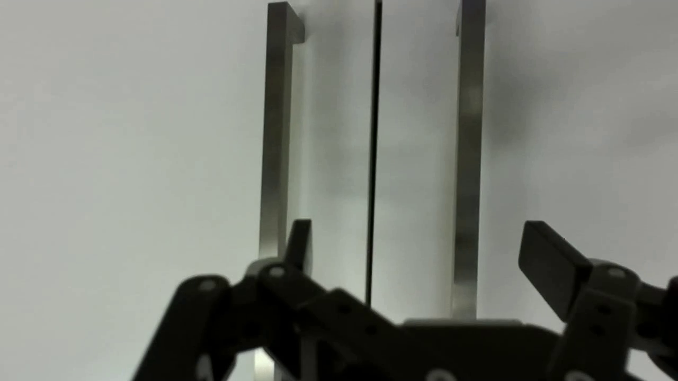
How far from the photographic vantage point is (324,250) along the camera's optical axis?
25.7cm

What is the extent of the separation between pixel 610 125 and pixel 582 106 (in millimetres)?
19

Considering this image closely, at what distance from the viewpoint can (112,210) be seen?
284mm

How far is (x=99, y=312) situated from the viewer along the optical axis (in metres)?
0.28

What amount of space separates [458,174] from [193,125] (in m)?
0.18

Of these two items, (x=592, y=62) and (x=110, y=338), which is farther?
(x=110, y=338)

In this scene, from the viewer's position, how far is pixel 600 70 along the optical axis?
0.22 m

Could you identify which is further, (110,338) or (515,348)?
(110,338)

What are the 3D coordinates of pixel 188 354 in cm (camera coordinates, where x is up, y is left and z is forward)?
(-3.5, 3.3, 8.3)

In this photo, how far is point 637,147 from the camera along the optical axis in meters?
0.22

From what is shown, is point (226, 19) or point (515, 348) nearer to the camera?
point (515, 348)

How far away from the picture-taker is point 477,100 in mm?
204

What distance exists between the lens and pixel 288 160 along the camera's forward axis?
262mm

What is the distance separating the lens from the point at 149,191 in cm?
27.8

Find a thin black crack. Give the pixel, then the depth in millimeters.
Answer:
(373,158), 253 millimeters

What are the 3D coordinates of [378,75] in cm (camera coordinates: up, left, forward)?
(7.6, -2.4, 25.3)

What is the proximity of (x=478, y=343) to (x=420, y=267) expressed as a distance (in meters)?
0.15

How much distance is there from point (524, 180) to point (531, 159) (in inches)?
0.53

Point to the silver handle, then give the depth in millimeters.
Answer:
[469, 158], 203 millimeters
